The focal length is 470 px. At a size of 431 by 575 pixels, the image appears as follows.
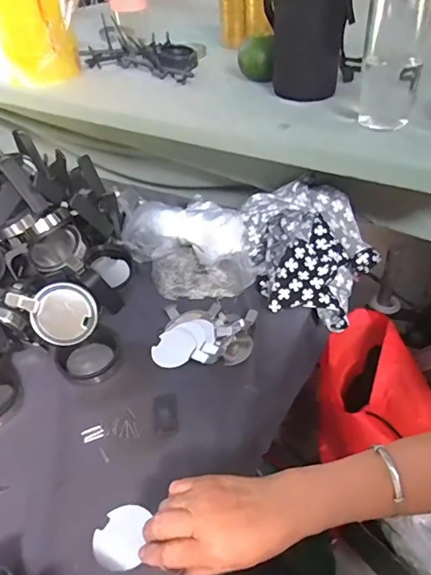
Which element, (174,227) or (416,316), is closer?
(174,227)

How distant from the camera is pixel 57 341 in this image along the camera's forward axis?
21.46 inches

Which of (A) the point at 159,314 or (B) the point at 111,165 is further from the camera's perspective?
(B) the point at 111,165

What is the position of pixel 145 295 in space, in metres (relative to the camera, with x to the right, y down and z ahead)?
(-0.097, 0.013, 0.660)

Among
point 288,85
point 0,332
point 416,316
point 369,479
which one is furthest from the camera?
point 416,316

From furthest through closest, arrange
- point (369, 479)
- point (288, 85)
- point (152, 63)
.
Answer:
1. point (152, 63)
2. point (288, 85)
3. point (369, 479)

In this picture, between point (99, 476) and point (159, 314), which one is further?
point (159, 314)

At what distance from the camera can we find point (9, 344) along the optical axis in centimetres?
56.0

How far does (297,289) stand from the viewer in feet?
1.978

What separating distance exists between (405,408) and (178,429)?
47.6cm

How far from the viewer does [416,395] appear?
78.9 cm

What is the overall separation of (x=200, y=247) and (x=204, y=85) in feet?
0.930

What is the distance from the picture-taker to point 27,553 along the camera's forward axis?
39.0 centimetres

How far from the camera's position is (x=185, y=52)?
87.0 cm

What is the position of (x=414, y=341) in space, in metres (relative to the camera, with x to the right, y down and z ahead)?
(0.445, 0.122, 1.003)

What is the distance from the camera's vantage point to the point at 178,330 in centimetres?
58.8

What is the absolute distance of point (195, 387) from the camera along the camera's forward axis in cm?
52.0

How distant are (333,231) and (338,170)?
103mm

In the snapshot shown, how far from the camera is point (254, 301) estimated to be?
626mm

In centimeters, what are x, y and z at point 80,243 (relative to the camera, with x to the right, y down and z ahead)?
(-16.9, -5.3, 61.3)

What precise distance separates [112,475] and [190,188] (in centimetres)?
63.3

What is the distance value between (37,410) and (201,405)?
18.4 cm

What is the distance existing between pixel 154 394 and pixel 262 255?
0.269 metres
